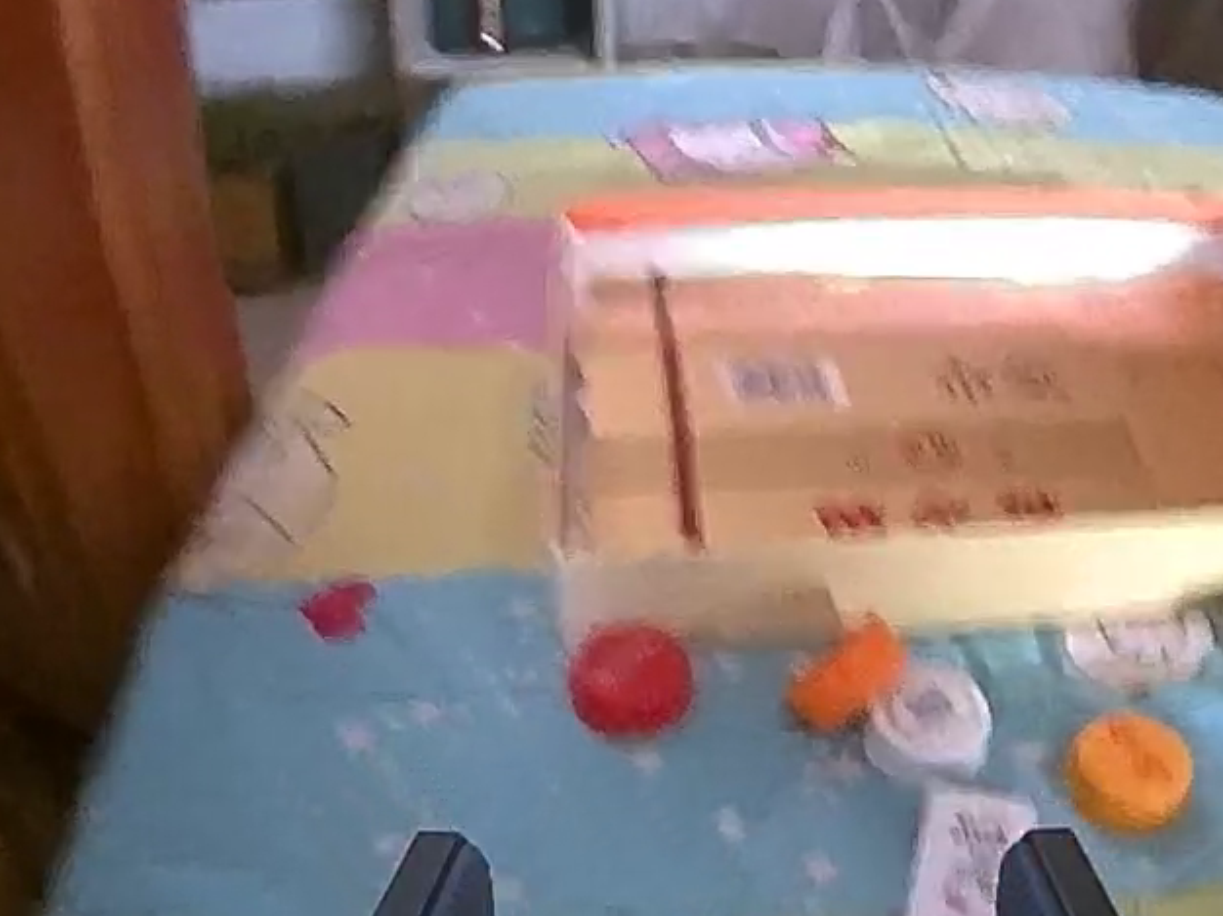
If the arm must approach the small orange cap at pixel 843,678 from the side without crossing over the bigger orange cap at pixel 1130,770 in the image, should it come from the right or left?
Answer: Left.
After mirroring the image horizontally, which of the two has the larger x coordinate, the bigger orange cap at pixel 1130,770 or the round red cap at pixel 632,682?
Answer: The round red cap.
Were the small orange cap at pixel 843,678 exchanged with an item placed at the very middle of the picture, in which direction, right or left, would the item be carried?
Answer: Right.
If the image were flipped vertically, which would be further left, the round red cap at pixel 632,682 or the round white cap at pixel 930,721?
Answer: The round red cap.
